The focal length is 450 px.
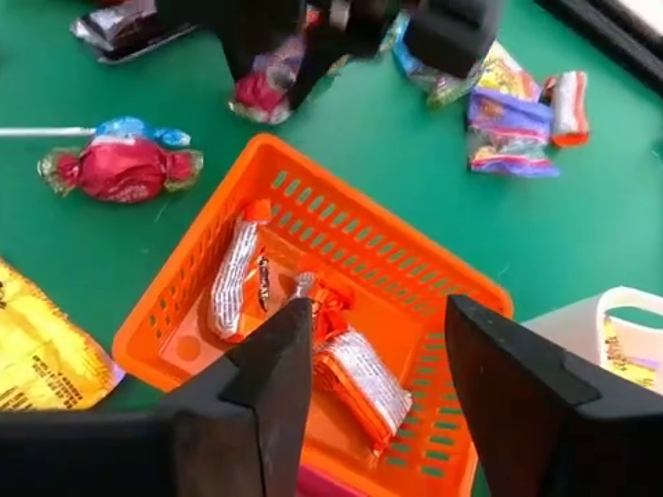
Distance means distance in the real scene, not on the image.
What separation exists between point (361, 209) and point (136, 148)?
107mm

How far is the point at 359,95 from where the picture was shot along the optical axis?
1.005 feet

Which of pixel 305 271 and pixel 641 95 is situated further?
pixel 641 95

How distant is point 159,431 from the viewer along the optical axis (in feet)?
0.116

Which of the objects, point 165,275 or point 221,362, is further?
point 165,275

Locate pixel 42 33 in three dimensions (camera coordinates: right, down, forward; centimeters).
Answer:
(-14.9, -11.0, 22.9)

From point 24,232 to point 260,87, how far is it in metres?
0.136

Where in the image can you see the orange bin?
[439,294]

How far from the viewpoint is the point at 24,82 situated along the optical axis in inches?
8.59

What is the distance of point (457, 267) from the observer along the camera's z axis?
22.1 centimetres

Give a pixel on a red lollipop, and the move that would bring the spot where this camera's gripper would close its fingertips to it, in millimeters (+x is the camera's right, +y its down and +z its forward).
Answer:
(111,166), offset (-108, -55, 89)

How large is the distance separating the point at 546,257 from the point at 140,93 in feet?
0.964

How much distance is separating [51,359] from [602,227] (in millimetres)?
397

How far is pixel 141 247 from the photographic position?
218 mm

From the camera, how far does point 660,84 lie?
0.480m

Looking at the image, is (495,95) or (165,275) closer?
(165,275)

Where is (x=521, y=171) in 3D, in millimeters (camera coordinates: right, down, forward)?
(139, -56, 328)

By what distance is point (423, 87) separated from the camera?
0.333 m

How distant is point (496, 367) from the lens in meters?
0.078
